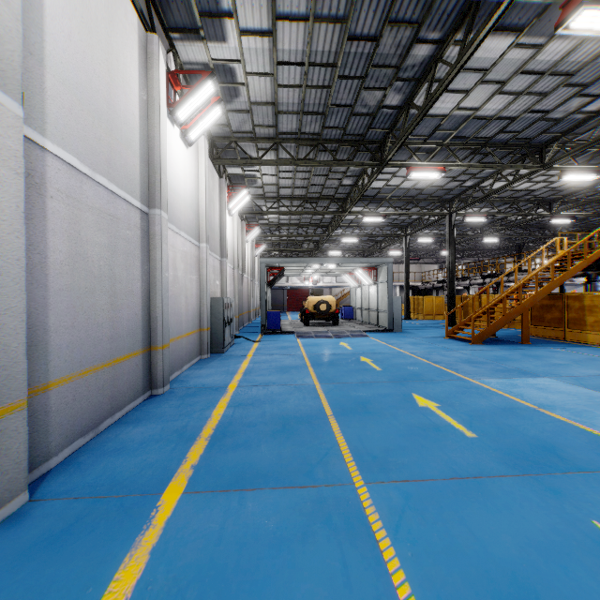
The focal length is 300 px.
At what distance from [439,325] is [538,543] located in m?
21.4

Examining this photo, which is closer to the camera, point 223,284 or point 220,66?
point 220,66

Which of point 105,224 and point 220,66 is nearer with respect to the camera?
point 105,224

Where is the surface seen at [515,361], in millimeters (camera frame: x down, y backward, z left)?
(1983, -9688, -6948)

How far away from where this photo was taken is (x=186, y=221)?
9266 mm

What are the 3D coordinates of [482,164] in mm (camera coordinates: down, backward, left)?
(-6209, -13750, -8357)

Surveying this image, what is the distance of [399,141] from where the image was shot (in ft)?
37.6

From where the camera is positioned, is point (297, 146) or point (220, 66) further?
point (297, 146)

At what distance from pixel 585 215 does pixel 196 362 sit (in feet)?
93.9

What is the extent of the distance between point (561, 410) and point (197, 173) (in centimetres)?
1177

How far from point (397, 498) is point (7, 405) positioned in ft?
13.1

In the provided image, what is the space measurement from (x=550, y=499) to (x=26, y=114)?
23.3 feet

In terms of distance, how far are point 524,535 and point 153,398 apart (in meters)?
6.34

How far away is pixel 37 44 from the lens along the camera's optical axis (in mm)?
3615

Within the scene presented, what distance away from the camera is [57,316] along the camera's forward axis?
3.90m

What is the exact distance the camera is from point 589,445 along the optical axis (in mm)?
4180

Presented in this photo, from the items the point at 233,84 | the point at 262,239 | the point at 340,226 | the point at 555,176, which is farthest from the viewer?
the point at 262,239

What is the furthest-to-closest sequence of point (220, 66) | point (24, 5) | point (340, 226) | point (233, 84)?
point (340, 226) → point (233, 84) → point (220, 66) → point (24, 5)

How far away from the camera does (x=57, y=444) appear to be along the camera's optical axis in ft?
12.7

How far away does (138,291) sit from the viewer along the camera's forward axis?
6.11m

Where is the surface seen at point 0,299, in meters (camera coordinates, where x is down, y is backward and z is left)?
(0.00, -2.86, 2.85)

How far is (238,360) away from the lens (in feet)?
34.0

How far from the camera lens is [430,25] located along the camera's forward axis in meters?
7.83
